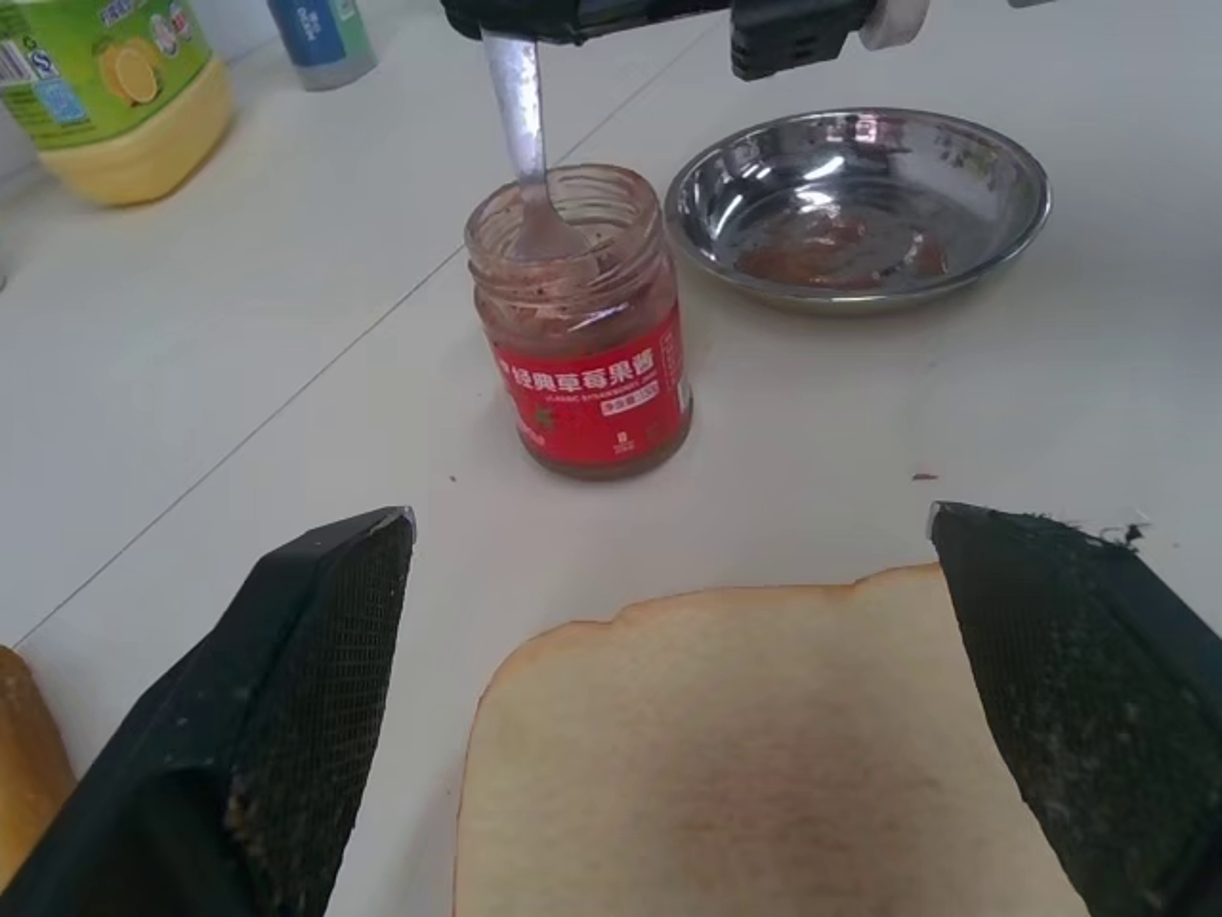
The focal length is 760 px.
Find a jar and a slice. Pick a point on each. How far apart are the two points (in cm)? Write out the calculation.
Jar: pixel (583, 325), depth ≈ 19.1 cm
Slice: pixel (764, 767), depth ≈ 15.6 cm
Difference across the image ≈ 10.5 cm
Depth difference = 19.1 - 15.6 = 3.5 cm
Total distance = sqrt(difference across the image^2 + depth difference^2) = sqrt(10.5^2 + 3.5^2) = 11.1 cm
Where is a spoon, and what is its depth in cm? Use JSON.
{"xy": [520, 134], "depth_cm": 20.2}
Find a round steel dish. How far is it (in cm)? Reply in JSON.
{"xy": [860, 191], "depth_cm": 31.6}
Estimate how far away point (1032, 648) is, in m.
0.078
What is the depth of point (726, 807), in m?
0.152
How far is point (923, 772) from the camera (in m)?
0.151
